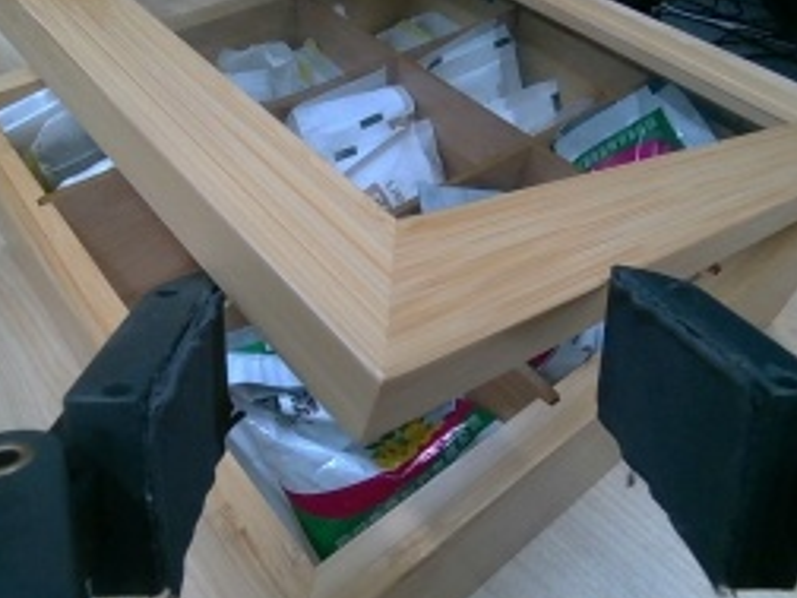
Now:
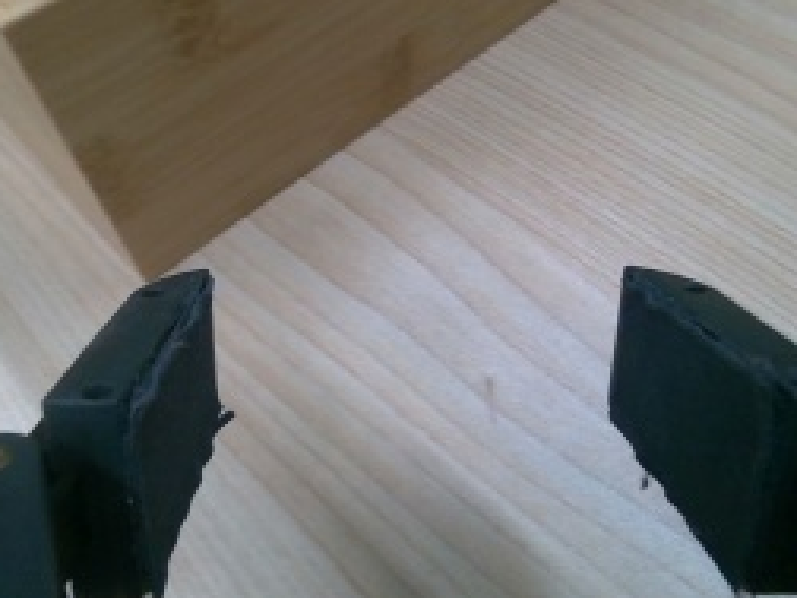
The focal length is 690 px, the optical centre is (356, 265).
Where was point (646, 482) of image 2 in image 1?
out of view
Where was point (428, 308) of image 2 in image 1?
out of view
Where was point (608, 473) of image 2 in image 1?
out of view
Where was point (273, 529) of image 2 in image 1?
out of view
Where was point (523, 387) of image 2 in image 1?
out of view
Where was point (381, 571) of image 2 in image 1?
out of view
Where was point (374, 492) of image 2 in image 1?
out of view
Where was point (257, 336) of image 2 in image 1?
out of view
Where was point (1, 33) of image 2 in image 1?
out of view
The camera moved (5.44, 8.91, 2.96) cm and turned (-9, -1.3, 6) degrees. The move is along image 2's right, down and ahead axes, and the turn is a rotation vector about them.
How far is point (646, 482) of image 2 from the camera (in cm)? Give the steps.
Same point in image 1: out of view, so can't triangulate
Estimated depth ≈ 13.3 cm
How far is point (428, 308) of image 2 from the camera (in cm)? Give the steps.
Same point in image 1: out of view, so can't triangulate
Estimated depth ≈ 15.8 cm
